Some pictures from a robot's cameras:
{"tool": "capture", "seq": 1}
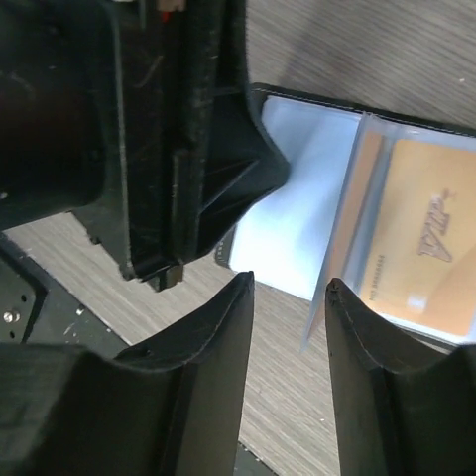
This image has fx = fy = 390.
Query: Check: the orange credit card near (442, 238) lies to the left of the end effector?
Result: Nope
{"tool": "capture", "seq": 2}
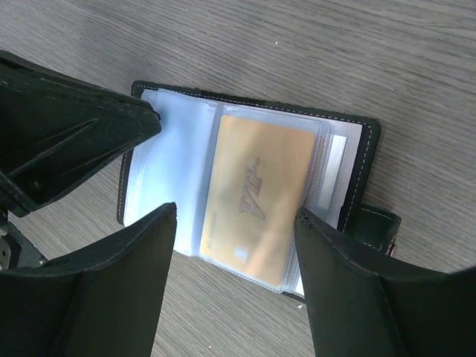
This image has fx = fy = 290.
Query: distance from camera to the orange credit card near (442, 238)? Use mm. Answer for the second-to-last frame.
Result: ~178 millimeters
